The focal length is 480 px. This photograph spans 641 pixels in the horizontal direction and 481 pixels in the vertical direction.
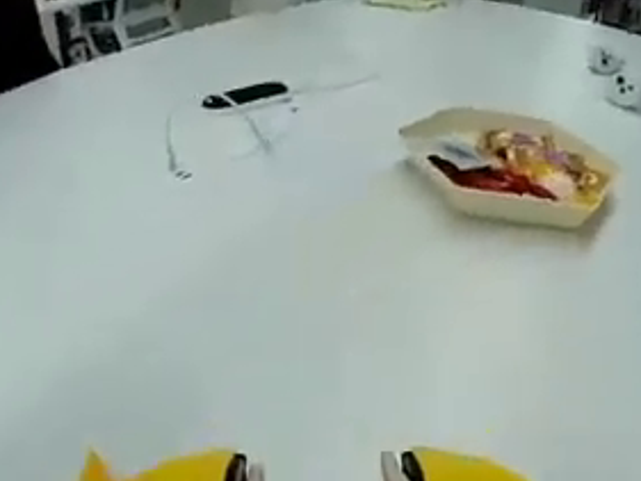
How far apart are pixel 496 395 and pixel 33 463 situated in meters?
0.24

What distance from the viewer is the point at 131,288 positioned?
0.30 metres

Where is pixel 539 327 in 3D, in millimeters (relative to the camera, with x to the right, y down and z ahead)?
(135, 54, 274)

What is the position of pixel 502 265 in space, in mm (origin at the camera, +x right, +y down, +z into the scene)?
(129, 18, 325)

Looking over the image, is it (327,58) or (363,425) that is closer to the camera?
(363,425)

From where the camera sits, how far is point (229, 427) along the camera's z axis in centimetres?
22.1

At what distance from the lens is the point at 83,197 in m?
0.40

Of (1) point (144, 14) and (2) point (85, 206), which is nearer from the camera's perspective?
(2) point (85, 206)

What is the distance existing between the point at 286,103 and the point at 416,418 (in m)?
0.46

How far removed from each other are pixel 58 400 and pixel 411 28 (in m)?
1.10

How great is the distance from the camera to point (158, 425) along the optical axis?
21.9 centimetres

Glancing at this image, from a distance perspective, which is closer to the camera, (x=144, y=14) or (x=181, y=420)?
(x=181, y=420)

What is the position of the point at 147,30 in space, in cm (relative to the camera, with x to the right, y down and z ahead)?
(-109.9, -132.5, 271.8)

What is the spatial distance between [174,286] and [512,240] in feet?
0.81

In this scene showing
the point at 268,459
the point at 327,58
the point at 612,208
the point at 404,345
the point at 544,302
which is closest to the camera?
the point at 268,459

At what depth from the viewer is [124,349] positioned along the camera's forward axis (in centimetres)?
25.9

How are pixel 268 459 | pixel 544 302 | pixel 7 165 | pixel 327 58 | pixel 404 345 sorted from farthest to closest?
pixel 327 58, pixel 7 165, pixel 544 302, pixel 404 345, pixel 268 459

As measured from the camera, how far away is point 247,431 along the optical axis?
21.9 centimetres

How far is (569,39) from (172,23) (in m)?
2.58

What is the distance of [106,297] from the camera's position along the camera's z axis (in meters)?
0.30

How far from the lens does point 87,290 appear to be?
11.83 inches

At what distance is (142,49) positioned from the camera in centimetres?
93.2

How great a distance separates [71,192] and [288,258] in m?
0.23
